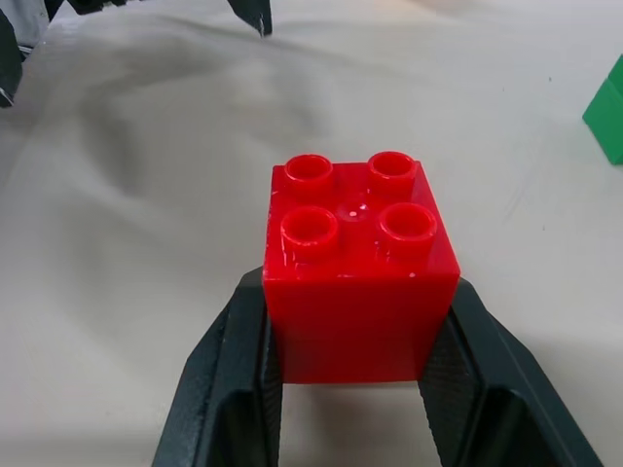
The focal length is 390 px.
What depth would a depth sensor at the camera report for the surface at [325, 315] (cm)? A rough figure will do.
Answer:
Approximately 7 cm.
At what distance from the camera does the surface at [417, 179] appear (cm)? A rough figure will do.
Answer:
Maybe 8 cm.
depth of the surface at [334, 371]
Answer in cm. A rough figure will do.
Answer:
8 cm.
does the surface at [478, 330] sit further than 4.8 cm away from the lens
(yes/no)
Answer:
yes
